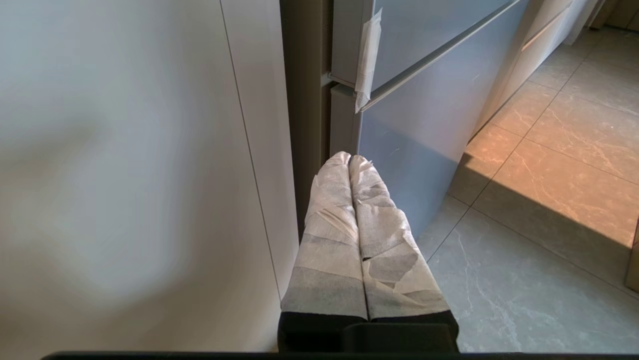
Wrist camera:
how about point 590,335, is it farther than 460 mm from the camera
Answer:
Yes.
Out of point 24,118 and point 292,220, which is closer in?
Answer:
Point 24,118.
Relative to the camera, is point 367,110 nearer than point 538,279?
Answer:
Yes.
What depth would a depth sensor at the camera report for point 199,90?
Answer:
298 mm.
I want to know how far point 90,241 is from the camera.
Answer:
289 mm.
